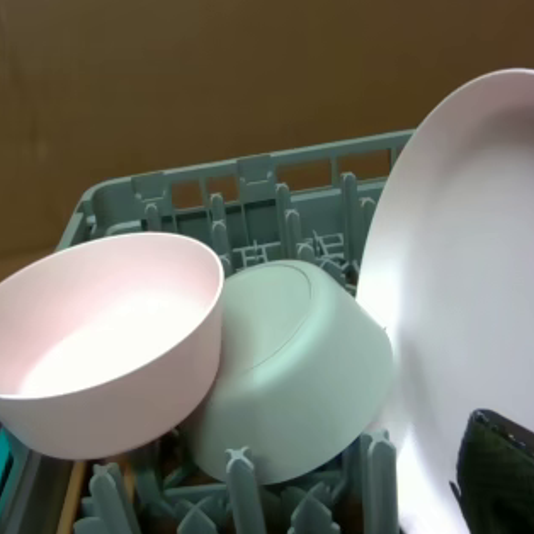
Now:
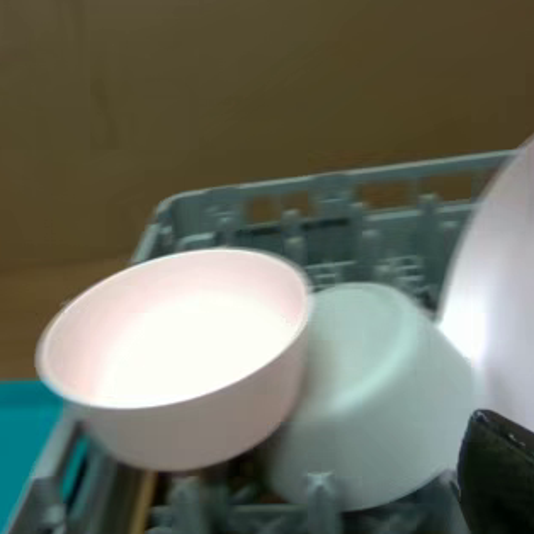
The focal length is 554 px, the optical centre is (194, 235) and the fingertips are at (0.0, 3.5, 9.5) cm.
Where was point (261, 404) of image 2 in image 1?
[178, 384]
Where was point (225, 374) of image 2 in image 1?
[142, 357]
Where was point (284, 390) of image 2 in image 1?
[202, 368]
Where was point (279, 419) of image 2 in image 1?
[199, 398]
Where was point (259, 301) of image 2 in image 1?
[175, 282]
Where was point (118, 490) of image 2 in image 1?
[42, 486]
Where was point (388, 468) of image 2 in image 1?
[307, 439]
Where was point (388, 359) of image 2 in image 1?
[304, 332]
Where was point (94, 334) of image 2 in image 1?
[11, 325]
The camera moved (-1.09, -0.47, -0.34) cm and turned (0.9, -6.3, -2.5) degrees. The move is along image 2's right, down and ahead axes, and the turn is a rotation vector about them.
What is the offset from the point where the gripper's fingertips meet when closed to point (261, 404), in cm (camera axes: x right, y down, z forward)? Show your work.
Match in image 1: (178, 384)
Lens distortion: small
Corrected for the turn = (178, 384) rotated by (-0.9, 6.3, 2.5) degrees = (232, 394)
Shift in x = 232 - 261 = -29 px
Pixels from centre = 232 - 194 = 38 px
Depth = (focal length × move right - pixels from centre × move ahead) / shift = (554 × (-1.09) - 38 × (-0.34)) / (-29) = (-603.86 - (-12.92)) / (-29) = -590.94 / (-29) = 20.4 cm
Right of the camera = (x - centre x) × depth / focal length = (261 - 194) × 20.4 / 554 = 2.5 cm
Down from the camera = (y - centre y) × depth / focal length = (404 - 235) × 20.4 / 554 = 6.2 cm
Offset = (right, down, depth) - fingertips = (2.5, 6.2, 20.4) - (0.0, 3.5, 9.5) = (2.5, 2.7, 10.9) cm
Between the fingers? no
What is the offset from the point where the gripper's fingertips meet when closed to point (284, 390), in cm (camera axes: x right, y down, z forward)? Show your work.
Match in image 1: (202, 368)
Lens distortion: small
Corrected for the turn = (202, 368) rotated by (-0.9, 6.3, 2.5) degrees = (257, 380)
Shift in x = 257 - 284 = -27 px
Pixels from centre = 257 - 194 = 63 px
Depth = (focal length × move right - pixels from centre × move ahead) / shift = (554 × (-1.09) - 63 × (-0.34)) / (-27) = (-603.86 - (-21.42)) / (-27) = -582.44 / (-27) = 21.6 cm
Right of the camera = (x - centre x) × depth / focal length = (284 - 194) × 21.6 / 554 = 3.5 cm
Down from the camera = (y - centre y) × depth / focal length = (390 - 235) × 21.6 / 554 = 6.0 cm
Offset = (right, down, depth) - fingertips = (3.5, 6.0, 21.6) - (0.0, 3.5, 9.5) = (3.5, 2.5, 12.1) cm
Between the fingers? no
